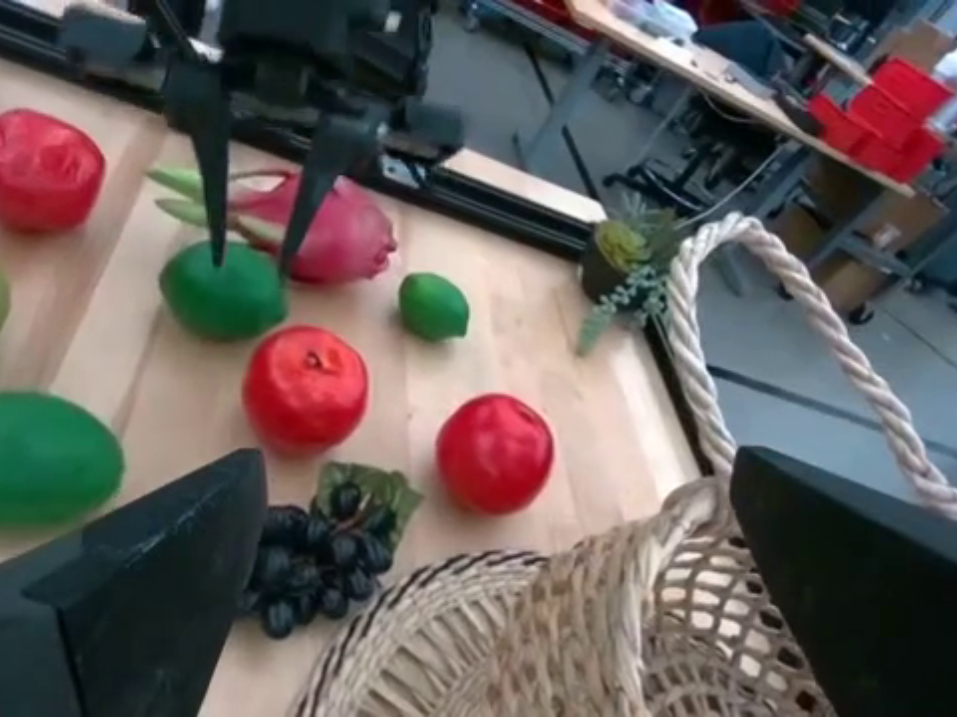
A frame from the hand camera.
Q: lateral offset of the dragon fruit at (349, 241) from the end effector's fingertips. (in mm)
left by 77 millimetres
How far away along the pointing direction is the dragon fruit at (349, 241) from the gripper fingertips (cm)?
~40.0 centimetres
